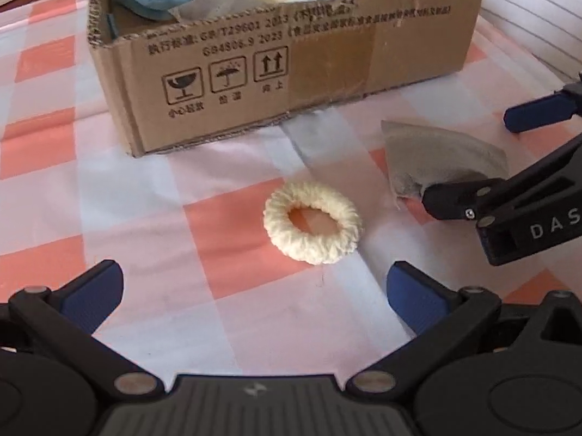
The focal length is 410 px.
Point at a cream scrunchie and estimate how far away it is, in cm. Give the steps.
Location: (309, 248)
Endpoints: (265, 203), (357, 242)
Size in the image = √((357 - 265)² + (242 - 203)²) = 100 px
True size ≈ 4.7 cm
Depth = focal length · true size / size in the image = 410 · 4.7 / 100 = 19.3 cm
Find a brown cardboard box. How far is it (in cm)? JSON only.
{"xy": [200, 81], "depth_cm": 20.6}
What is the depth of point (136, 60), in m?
0.18
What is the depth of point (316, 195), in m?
0.20
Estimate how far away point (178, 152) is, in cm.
23.5
